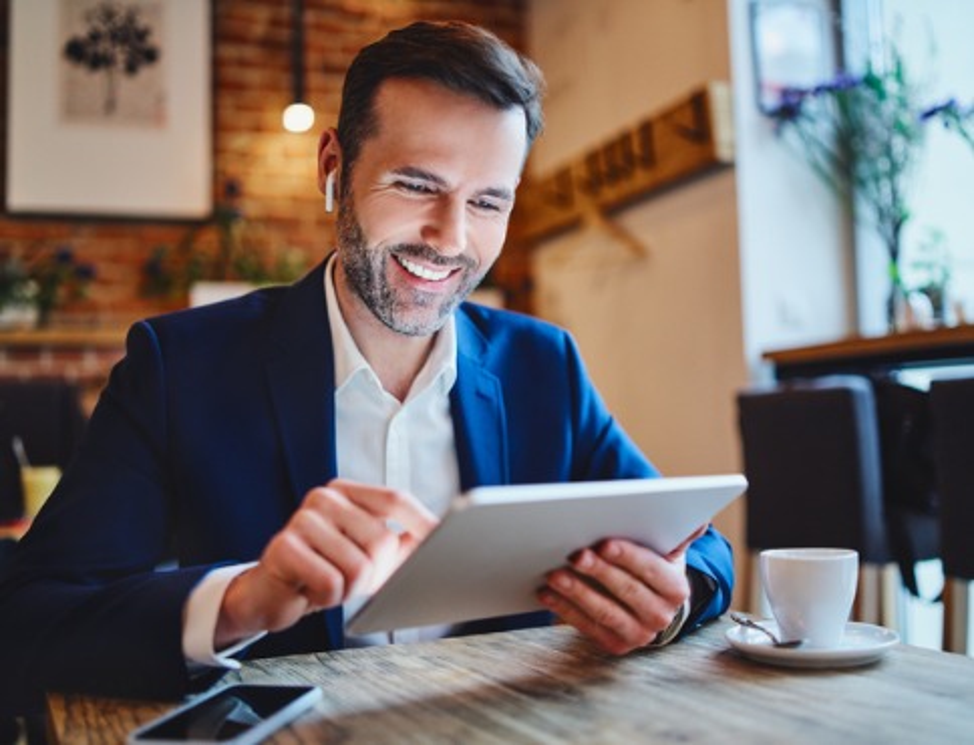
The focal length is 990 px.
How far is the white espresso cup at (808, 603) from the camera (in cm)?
86.9
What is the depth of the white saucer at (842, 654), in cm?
84.0
